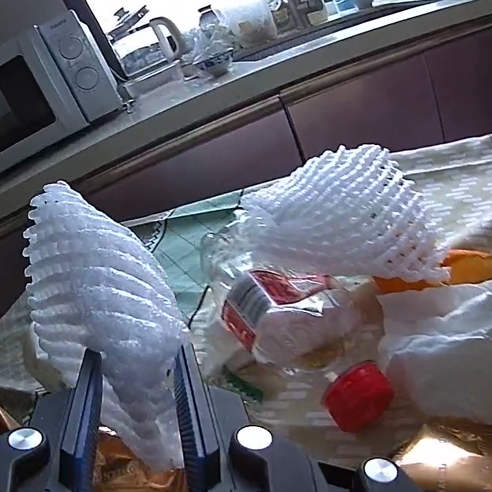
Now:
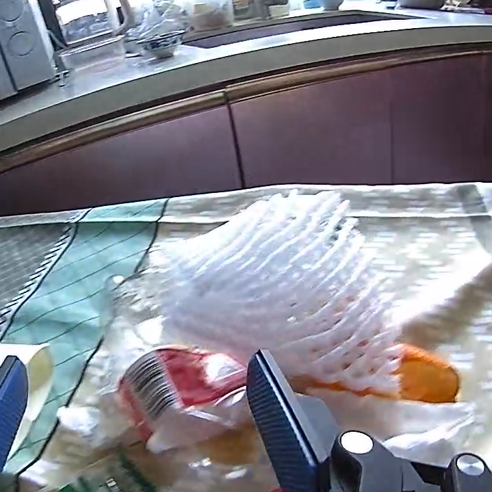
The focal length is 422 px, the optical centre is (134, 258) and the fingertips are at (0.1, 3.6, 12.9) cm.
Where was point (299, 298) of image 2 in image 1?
[356, 216]
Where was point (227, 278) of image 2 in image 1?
[297, 209]
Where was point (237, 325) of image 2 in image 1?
[311, 244]
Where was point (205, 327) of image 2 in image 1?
[285, 249]
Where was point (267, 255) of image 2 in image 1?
[326, 188]
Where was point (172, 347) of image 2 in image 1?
[262, 269]
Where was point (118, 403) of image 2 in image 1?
[223, 329]
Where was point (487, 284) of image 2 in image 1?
out of view
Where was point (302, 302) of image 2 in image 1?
[358, 219]
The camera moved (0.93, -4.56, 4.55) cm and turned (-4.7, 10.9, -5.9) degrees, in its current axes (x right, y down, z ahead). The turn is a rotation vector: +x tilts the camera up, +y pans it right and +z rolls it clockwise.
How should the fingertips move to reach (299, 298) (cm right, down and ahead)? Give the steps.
Match in image 1: (356, 216)
Lens distortion: noticeable, but triangulation still works here
With the camera's turn undone = (356, 216) rotated by (4.7, -10.9, 5.9) degrees = (268, 203)
Shift in y = 203 - 298 = -95 px
Pixels from centre = 203 - 258 = -55 px
Depth = (focal length · move down - pixels from centre · move ahead) / shift = (422 · (-4.56) - (-55) · 4.55) / (-95) = (-1924.32 - (-250.25)) / (-95) = -1674.07 / (-95) = 17.6 cm
Right of the camera ≈ 7.3 cm
Down from the camera ≈ 1.8 cm
From the fingertips = (right, down, depth) - fingertips = (7.3, 1.8, 17.6) - (0.1, 3.6, 12.9) = (7.2, -1.8, 4.7) cm
Would closing now pinch that exact spot? no
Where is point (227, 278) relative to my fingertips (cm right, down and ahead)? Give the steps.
Match in image 1: (297, 209)
Lens distortion: noticeable, but triangulation still works here
With the camera's turn undone = (297, 209) rotated by (4.7, -10.9, 5.9) degrees = (217, 189)
Shift in y = 189 - 278 = -89 px
Pixels from centre = 189 - 258 = -69 px
Depth = (focal length · move down - pixels from centre · move ahead) / shift = (422 · (-4.56) - (-69) · 4.55) / (-89) = (-1924.32 - (-313.95)) / (-89) = -1610.37 / (-89) = 18.1 cm
Right of the camera = (x - centre x) · depth / focal length = (227 - 134) · 18.1 / 422 = 4.0 cm
Down from the camera = (y - centre y) · depth / focal length = (278 - 258) · 18.1 / 422 = 0.9 cm
From the fingertips = (right, down, depth) - fingertips = (4.0, 0.9, 18.1) - (0.1, 3.6, 12.9) = (3.9, -2.7, 5.2) cm
Would closing now pinch that exact spot? no
